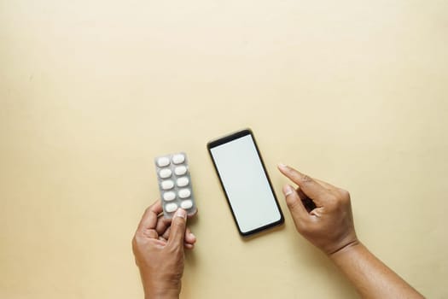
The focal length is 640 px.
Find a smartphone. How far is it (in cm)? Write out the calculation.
Location: (245, 182)
Opposite edges: (227, 135), (263, 229)
Apparent size = √((263 - 227)² + (229 - 135)²) = 101 px
Physical size ≈ 15.2 cm
Distance from the camera = focal length · physical size / apparent size = 640 · 15.2 / 101 = 96.3 cm
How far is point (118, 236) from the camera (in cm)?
98.4
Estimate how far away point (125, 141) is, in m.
0.977
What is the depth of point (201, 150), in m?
0.973
